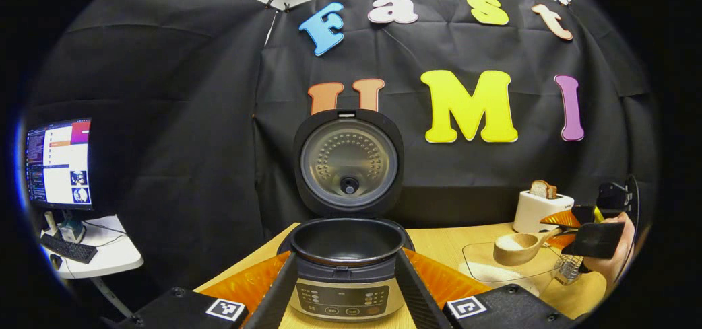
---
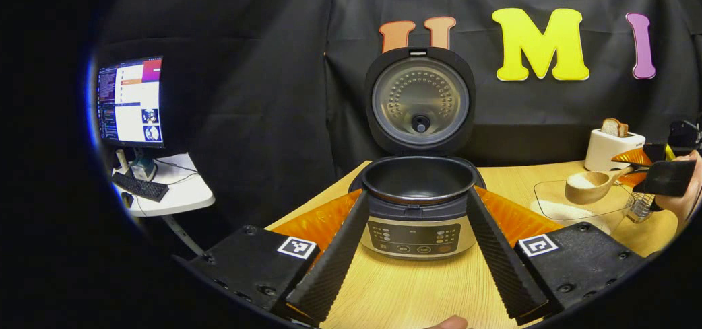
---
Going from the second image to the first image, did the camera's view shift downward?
no

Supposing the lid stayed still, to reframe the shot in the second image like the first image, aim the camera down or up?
up

